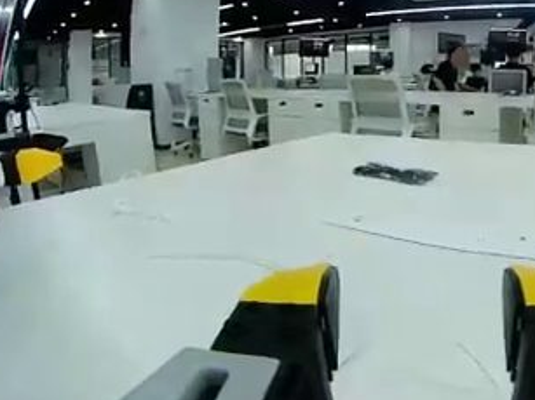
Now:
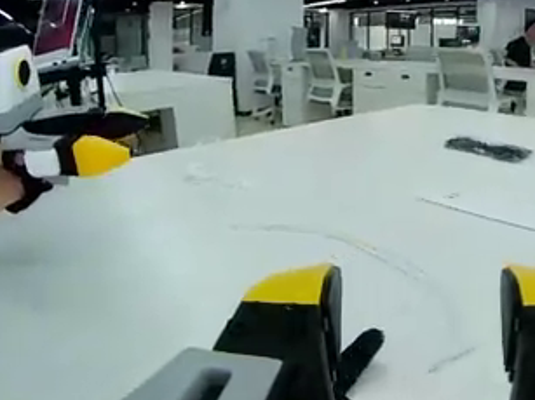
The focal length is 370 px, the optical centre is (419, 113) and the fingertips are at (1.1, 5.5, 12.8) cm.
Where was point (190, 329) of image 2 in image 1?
[127, 356]
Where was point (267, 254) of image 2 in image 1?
[194, 283]
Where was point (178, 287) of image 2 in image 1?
[107, 319]
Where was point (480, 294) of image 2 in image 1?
[388, 307]
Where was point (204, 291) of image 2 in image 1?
[134, 323]
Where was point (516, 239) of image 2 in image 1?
[421, 255]
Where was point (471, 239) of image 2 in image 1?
[378, 258]
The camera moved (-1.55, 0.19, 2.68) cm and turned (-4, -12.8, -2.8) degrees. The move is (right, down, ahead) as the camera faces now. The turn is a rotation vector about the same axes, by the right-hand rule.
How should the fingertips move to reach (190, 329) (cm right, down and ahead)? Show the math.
Match in image 1: (127, 356)
Lens distortion: too large to triangulate
Depth ≈ 17.8 cm
Right of the camera ≈ -15.1 cm
Down from the camera ≈ 14.3 cm
From the fingertips = (right, down, depth) − fingertips = (-15.1, 14.3, 17.8) − (1.1, 5.5, 12.8) = (-16.2, 8.8, 5.0) cm
Between the fingers? no
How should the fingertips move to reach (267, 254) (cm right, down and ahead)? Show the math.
Match in image 1: (194, 283)
Lens distortion: too large to triangulate
Depth ≈ 28.7 cm
Right of the camera ≈ -13.3 cm
Down from the camera ≈ 12.4 cm
From the fingertips = (right, down, depth) − fingertips = (-13.3, 12.4, 28.7) − (1.1, 5.5, 12.8) = (-14.4, 6.9, 15.9) cm
Between the fingers? no
